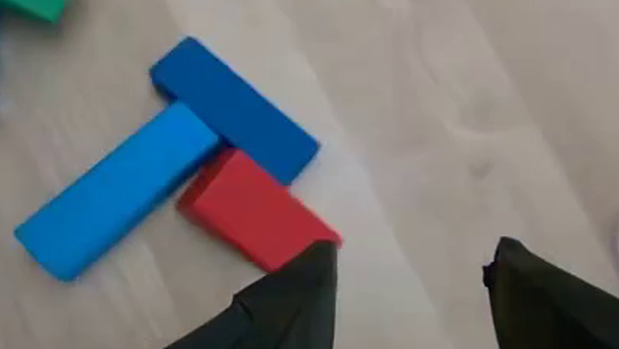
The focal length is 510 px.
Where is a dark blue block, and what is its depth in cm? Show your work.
Position in the image: (233, 107)
Endpoints: (164, 56), (305, 166)
Apparent size = √((305 - 164)² + (166 - 56)²) = 179 px
Physical size ≈ 7.2 cm
Distance = focal length · physical size / apparent size = 510 · 7.2 / 179 = 20.5 cm
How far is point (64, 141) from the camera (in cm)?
20.1
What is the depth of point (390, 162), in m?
0.235
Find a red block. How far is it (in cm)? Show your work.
Position in the image: (257, 216)
Endpoints: (236, 248), (286, 187)
Apparent size = √((286 - 236)² + (248 - 187)²) = 79 px
Physical size ≈ 3.0 cm
Distance = focal length · physical size / apparent size = 510 · 3.0 / 79 = 19.4 cm
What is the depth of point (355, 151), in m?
0.232
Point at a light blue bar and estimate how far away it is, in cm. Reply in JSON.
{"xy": [117, 192], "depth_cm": 18.8}
